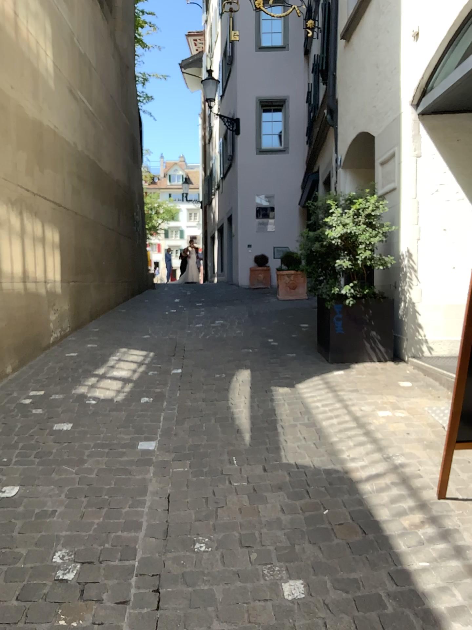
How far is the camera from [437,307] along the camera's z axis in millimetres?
4895

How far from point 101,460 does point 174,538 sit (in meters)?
0.88

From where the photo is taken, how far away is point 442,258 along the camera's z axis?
488 centimetres

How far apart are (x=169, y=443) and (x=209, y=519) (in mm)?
908

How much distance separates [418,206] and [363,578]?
3.81m

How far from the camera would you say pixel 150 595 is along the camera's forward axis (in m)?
1.96

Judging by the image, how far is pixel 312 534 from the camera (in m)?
2.29

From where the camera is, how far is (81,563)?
6.95ft

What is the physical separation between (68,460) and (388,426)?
1953 millimetres

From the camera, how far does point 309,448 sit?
3.11 metres

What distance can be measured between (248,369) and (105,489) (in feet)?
7.94

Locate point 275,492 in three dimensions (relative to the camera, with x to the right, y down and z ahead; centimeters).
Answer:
(19, 89, 264)

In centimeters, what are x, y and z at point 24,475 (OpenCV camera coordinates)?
(-113, 86, 281)

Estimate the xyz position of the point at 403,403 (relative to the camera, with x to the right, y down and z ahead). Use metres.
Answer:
(1.17, 0.64, 3.72)

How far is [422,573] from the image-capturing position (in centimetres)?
200

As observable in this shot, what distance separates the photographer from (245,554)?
7.17 feet

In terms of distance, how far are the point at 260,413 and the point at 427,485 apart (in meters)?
1.35

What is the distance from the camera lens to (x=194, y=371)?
4.92 m
